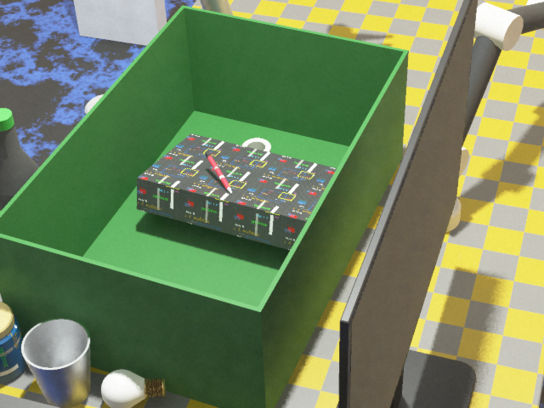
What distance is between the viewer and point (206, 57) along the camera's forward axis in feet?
6.209

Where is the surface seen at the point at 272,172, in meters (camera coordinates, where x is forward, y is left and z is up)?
(1.740, -0.001, 0.051)

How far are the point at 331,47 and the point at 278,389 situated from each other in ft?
1.949

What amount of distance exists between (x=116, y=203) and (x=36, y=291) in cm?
32.7

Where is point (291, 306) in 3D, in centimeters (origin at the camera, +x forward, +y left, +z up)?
(143.8, -2.5, -13.5)

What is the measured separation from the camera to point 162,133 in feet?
6.170

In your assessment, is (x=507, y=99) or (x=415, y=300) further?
(x=507, y=99)

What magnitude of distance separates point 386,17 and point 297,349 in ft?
3.020

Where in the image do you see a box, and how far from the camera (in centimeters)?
[253, 182], 170.4 centimeters

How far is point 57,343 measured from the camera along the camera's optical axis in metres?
1.504

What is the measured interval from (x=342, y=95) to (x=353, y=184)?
27.9cm

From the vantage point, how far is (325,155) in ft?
6.157

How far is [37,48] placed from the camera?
3.310m

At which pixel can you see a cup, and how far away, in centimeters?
[59,351], 151.2 centimeters

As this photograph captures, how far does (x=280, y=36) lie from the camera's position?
1800 mm

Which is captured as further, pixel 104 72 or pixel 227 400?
pixel 104 72

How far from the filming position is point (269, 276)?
1.664 meters

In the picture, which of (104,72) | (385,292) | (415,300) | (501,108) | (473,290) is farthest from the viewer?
(104,72)

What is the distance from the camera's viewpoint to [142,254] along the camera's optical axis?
1709 mm
